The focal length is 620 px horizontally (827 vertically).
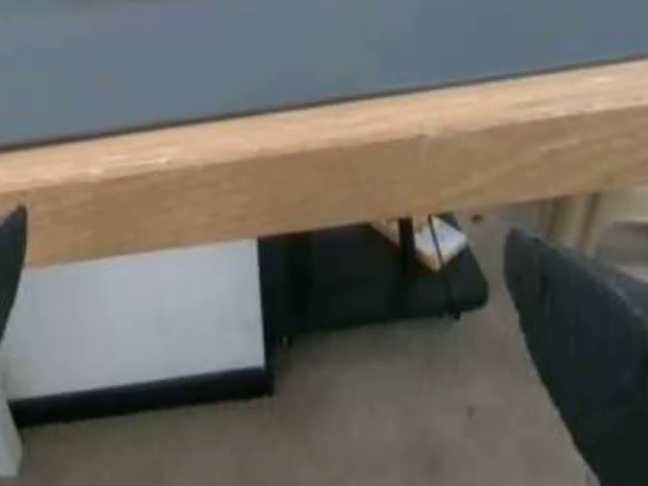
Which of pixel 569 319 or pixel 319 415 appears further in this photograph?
pixel 319 415

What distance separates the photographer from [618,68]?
22.4 cm

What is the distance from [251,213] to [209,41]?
0.065 meters

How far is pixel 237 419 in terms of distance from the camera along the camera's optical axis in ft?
3.626

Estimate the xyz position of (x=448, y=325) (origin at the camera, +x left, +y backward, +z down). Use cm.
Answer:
(-23.5, -127.0, 12.1)

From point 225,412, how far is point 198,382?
0.210 ft

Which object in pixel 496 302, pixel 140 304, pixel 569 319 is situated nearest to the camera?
pixel 569 319

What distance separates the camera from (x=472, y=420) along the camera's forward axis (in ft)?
3.669

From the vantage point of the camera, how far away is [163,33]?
0.240 m

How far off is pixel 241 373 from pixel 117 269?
0.270 metres

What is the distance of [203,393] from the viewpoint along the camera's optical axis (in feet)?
3.654

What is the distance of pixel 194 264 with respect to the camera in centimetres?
101.7

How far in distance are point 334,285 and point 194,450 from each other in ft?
1.232

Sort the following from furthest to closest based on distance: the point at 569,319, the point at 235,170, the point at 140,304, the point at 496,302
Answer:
the point at 496,302 → the point at 140,304 → the point at 235,170 → the point at 569,319

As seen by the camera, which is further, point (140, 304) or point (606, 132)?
point (140, 304)

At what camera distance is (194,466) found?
3.408ft

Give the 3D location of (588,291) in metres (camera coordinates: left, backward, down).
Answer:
(-0.041, -0.107, 0.006)

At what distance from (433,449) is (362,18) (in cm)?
89.9

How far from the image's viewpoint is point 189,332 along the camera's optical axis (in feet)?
3.502

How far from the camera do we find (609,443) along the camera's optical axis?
10.5 cm

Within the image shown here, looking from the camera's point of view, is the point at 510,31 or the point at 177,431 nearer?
the point at 510,31

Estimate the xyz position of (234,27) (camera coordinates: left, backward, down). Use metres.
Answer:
(0.036, -0.243, -0.064)

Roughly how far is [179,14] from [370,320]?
993 mm
